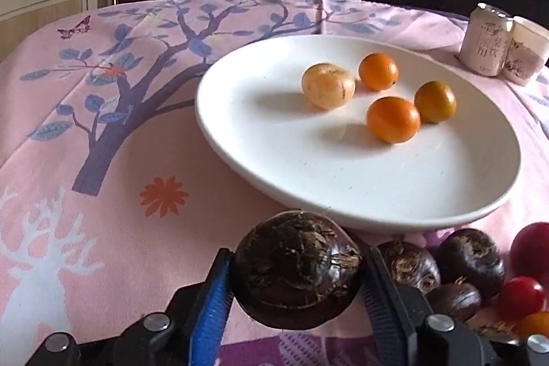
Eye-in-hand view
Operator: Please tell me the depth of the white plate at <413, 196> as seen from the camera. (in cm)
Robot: About 21.7 centimetres
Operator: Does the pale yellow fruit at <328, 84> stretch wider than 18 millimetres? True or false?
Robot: True
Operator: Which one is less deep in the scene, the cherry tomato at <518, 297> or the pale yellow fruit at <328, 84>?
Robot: The cherry tomato
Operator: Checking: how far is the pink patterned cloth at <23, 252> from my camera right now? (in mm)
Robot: About 158 millimetres
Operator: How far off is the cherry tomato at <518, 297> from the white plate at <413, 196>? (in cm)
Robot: About 9.6 centimetres
